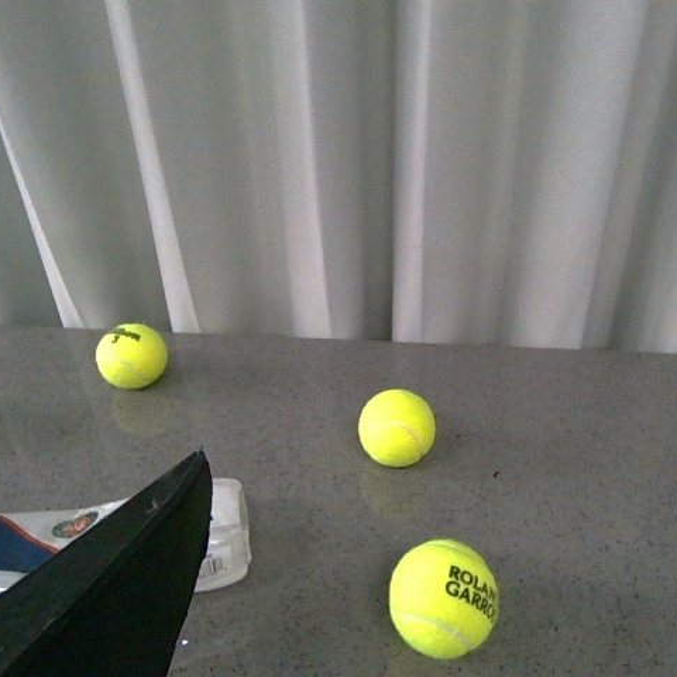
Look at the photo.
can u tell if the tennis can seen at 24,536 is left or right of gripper Going by the photo, left.
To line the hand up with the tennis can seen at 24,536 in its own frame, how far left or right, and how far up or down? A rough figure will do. It's 9 inches to the left and 8 inches down in the gripper's frame.
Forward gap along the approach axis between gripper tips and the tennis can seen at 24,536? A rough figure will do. Still 7 inches.
